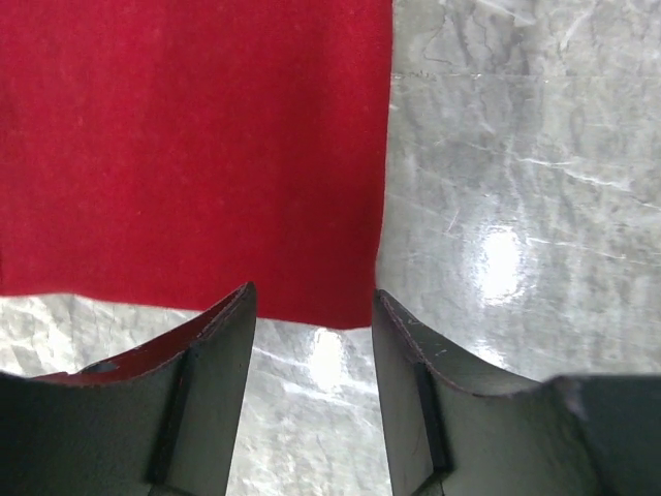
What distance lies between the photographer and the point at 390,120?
0.575ft

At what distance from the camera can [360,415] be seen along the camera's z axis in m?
0.196

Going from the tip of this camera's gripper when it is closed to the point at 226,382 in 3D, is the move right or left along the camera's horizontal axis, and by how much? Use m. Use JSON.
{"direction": "left", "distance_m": 0.022}

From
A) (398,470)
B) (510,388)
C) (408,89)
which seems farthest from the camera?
(408,89)

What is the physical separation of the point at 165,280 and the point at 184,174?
5.3 cm

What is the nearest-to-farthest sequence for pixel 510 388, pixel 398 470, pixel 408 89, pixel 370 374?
1. pixel 510 388
2. pixel 398 470
3. pixel 408 89
4. pixel 370 374

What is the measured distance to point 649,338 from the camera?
174 millimetres

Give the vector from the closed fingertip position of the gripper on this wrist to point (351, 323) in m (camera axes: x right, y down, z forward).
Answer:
(0.017, 0.017, 0.041)

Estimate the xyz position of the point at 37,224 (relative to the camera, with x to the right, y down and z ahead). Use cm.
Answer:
(-14.3, -1.3, 19.7)

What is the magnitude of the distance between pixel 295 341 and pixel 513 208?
116 mm

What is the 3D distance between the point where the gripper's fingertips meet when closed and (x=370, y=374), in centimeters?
6.5

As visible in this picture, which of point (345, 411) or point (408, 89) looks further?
point (345, 411)

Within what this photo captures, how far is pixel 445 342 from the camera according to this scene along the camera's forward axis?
0.312 ft

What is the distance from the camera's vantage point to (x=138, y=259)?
0.638 ft

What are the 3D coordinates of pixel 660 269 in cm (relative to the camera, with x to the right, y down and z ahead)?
(14.1, 0.8, 17.0)

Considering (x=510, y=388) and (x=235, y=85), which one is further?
(x=235, y=85)

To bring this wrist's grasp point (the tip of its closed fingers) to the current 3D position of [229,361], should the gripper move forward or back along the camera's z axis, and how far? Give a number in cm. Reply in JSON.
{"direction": "back", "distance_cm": 3.8}

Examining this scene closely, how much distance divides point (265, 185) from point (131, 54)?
0.082 metres

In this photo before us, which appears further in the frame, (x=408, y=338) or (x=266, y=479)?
(x=266, y=479)

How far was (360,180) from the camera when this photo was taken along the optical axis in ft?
0.585

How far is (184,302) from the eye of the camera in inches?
7.77

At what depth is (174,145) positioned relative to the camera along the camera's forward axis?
7.10 inches

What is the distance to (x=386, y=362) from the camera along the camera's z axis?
0.112 metres

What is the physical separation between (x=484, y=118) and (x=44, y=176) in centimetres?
20.4

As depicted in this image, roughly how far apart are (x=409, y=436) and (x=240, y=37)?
164mm

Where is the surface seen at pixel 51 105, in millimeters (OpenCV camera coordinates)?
(-129, -67, 186)

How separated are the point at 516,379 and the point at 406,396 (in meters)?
0.022
